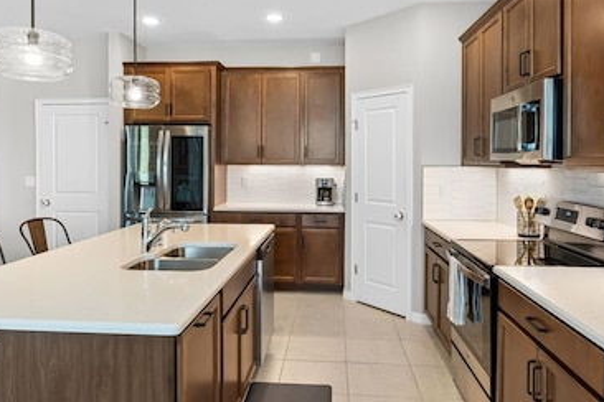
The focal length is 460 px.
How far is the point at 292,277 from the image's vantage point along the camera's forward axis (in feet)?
16.4

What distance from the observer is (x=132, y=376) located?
1.56 meters

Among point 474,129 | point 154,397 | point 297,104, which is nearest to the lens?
point 154,397

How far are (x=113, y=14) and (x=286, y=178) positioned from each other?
8.35 ft

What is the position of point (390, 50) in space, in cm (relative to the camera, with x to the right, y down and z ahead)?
(83, -143, 424)

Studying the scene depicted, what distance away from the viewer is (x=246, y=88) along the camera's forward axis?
508cm

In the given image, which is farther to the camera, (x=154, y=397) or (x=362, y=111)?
(x=362, y=111)

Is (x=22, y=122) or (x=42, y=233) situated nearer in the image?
(x=42, y=233)

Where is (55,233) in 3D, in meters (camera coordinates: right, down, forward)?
(-2.78, 0.34, 5.20)

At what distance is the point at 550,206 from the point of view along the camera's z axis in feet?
9.82

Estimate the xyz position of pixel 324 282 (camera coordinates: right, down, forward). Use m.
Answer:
(0.23, 0.84, 5.00)

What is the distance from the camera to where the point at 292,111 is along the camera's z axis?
16.7 feet

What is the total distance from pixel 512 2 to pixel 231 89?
3173 millimetres

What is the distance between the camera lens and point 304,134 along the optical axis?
5.10 meters

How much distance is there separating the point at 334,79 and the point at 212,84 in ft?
4.39

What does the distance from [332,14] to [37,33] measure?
9.10ft

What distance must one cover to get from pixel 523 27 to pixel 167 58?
407 cm

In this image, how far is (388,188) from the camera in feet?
14.1

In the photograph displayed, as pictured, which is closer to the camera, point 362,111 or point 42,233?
point 42,233

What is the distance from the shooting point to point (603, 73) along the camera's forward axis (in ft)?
5.90

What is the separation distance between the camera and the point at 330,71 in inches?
197

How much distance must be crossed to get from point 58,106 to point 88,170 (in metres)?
0.81

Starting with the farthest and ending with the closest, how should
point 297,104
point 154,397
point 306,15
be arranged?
point 297,104, point 306,15, point 154,397
